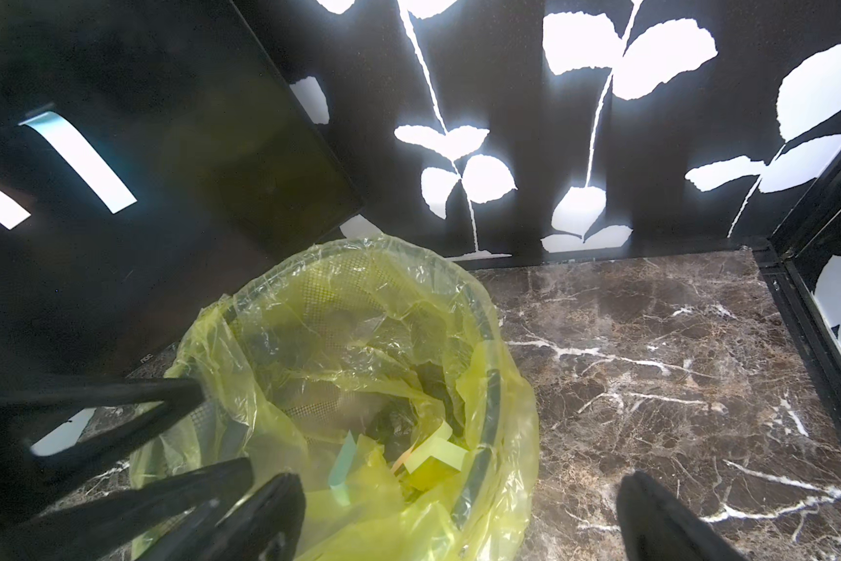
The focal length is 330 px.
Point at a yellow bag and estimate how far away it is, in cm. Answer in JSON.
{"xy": [358, 342], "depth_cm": 34.8}
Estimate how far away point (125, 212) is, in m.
0.284
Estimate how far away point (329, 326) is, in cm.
32.2
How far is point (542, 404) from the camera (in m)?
0.436
